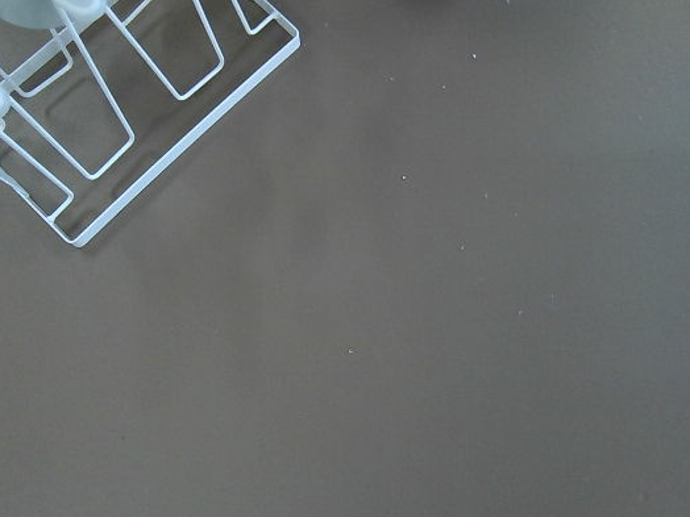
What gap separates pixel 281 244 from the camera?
1.432ft

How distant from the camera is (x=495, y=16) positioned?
476 mm

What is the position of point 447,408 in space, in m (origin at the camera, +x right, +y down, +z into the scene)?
(0.069, 0.102, 0.415)

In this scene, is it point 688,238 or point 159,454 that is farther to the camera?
point 688,238

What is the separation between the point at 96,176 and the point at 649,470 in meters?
0.432

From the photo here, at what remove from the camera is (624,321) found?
0.429 m

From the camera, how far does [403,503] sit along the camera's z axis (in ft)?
1.318

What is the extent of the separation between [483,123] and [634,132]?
0.110 m

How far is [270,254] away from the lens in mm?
435

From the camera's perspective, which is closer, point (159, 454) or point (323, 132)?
point (159, 454)

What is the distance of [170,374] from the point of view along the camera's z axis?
1.366ft

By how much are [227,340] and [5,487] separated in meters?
0.176

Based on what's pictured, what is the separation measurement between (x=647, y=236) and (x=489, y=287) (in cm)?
12.0

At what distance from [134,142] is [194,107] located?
5.1 centimetres

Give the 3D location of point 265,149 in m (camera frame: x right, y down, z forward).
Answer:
(-0.059, -0.080, 0.451)

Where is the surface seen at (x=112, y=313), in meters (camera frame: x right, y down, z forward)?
(-0.163, 0.039, 0.424)

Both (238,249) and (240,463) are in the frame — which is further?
(238,249)

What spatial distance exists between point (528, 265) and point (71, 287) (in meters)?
0.323

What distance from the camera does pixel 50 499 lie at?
0.398m

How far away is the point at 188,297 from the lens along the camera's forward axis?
428mm

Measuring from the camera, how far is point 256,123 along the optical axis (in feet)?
1.493
